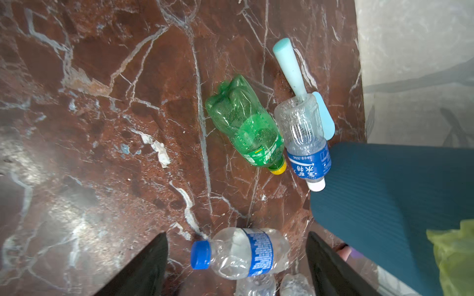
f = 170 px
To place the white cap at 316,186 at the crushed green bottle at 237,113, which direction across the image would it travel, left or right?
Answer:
left
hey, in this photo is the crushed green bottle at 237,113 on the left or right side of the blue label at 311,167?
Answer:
left
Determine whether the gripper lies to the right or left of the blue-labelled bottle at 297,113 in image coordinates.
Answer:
left
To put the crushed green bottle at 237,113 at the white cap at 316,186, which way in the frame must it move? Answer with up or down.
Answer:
down
